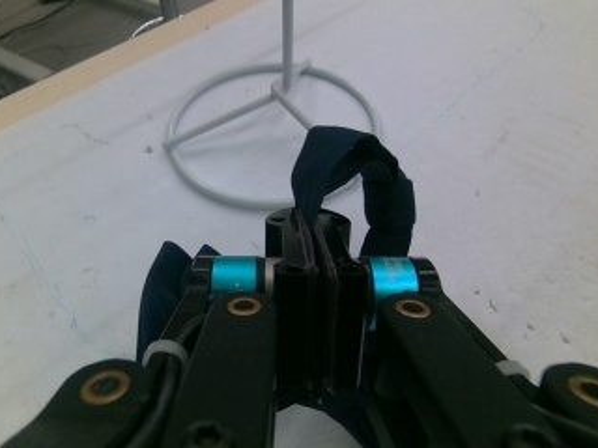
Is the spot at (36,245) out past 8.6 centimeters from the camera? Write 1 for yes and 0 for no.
1
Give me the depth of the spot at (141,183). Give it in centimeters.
The spot at (141,183) sits about 23.4 centimeters away.
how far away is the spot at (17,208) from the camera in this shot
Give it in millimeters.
I'd estimate 221 millimeters.
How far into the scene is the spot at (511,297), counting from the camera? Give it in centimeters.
Somewhere near 19.7 centimeters.
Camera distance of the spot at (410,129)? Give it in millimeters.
That's 265 millimeters.
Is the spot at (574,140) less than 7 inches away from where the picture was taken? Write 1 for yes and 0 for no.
0
